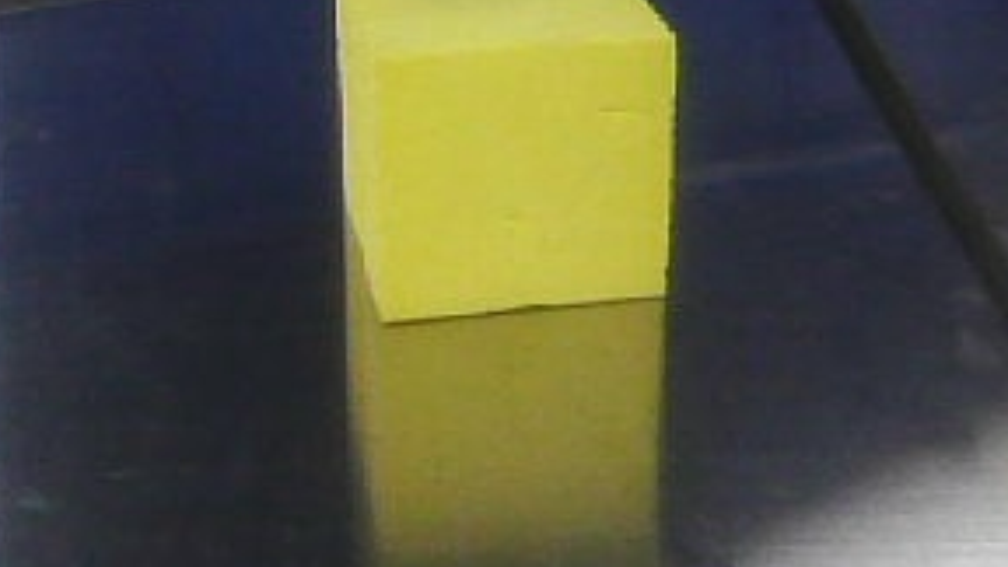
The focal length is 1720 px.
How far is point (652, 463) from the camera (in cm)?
37.3
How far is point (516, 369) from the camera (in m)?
0.361
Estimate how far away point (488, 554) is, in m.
0.375
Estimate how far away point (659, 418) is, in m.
0.369
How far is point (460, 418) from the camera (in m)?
0.363
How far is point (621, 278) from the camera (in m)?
0.356
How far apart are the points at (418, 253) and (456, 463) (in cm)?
5.1
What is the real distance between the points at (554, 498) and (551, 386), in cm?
2.9
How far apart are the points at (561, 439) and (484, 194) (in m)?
0.061
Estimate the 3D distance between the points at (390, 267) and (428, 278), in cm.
0.8
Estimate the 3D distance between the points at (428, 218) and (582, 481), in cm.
7.4
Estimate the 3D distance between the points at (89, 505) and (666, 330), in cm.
12.7
